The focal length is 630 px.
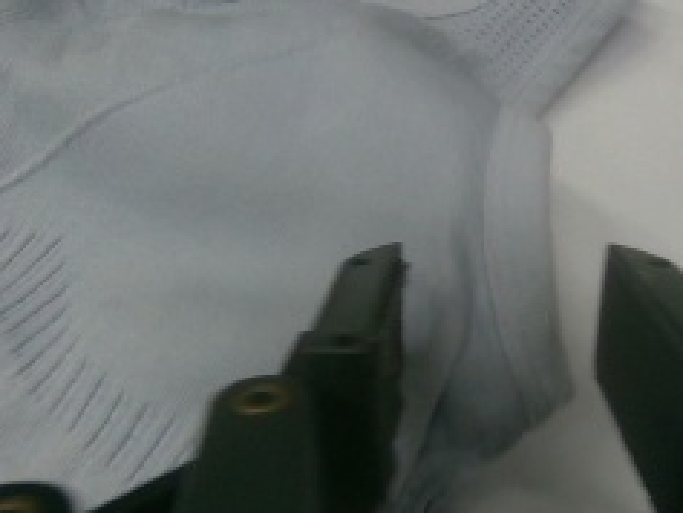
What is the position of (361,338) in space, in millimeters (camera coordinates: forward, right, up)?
(77, 3, -10)

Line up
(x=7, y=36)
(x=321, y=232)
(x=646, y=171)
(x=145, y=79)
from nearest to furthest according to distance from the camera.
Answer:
(x=321, y=232) → (x=646, y=171) → (x=145, y=79) → (x=7, y=36)

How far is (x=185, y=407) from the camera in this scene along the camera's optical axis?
5.93 inches

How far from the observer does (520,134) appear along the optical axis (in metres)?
0.16

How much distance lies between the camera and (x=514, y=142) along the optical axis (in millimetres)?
156

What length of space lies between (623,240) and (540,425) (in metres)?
0.06

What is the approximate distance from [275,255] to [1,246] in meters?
0.08

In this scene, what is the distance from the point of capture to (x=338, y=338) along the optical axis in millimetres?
78

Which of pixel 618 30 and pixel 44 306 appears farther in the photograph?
pixel 618 30

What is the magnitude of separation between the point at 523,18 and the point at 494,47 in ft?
0.04

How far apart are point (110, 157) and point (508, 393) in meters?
0.14

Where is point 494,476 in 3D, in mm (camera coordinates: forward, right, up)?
(148, 37, -54)

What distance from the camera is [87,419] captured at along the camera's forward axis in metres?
0.16

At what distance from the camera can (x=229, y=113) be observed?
0.19 metres

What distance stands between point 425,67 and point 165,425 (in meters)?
0.12

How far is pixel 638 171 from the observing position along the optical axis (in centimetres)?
18.7

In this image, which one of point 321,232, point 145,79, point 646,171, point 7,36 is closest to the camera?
point 321,232

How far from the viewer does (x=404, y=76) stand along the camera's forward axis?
174 millimetres

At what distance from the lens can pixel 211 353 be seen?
0.16m

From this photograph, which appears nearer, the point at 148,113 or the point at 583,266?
the point at 583,266

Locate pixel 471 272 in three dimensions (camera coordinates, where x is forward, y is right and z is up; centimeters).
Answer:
(13.9, 2.9, -0.4)

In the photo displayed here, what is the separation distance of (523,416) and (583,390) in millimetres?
33
